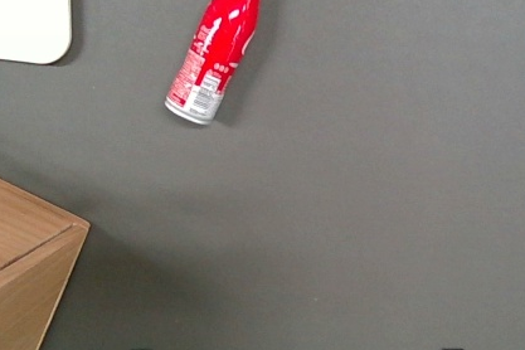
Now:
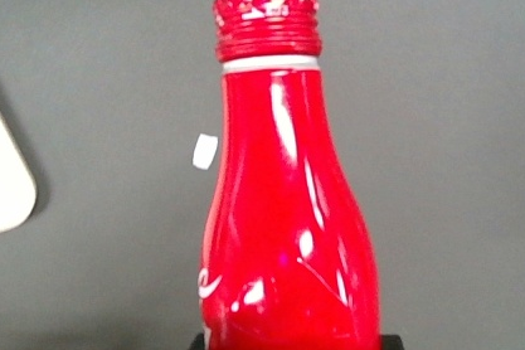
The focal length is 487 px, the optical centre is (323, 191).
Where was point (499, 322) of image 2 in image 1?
[396, 331]
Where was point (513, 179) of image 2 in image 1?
[456, 211]
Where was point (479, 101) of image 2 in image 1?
[453, 132]
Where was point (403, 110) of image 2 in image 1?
[389, 111]
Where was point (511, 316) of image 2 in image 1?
[409, 330]
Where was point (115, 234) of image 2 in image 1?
[114, 108]
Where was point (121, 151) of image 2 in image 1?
[150, 43]
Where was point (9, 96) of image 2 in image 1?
out of view
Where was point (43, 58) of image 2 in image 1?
out of view
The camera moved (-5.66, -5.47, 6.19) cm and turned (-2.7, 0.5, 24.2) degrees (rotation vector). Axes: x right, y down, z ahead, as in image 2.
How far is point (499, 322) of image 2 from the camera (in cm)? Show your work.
Match in image 1: (396, 331)
Lens distortion: small
With the camera's turn undone = (396, 331) rotated by (2.7, -0.5, -24.2) degrees = (437, 266)
Disparity in x = 437 - 499 = -62 px
Pixels from centre = 437 - 323 = 114 px
Depth = (focal length * move right - pixels from centre * move ahead) / disparity = (487 * (-5.66) - 114 * 6.19) / (-62) = (-2756.42 - 705.66) / (-62) = -3462.08 / (-62) = 55.8 cm
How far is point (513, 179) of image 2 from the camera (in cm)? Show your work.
Match in image 1: (456, 211)
Lens distortion: small
With the camera's turn undone = (456, 211) rotated by (2.7, -0.5, -24.2) degrees = (444, 133)
Disparity in x = 444 - 513 = -69 px
Pixels from centre = 444 - 323 = 121 px
Depth = (focal length * move right - pixels from centre * move ahead) / disparity = (487 * (-5.66) - 121 * 6.19) / (-69) = (-2756.42 - 748.99) / (-69) = -3505.41 / (-69) = 50.8 cm
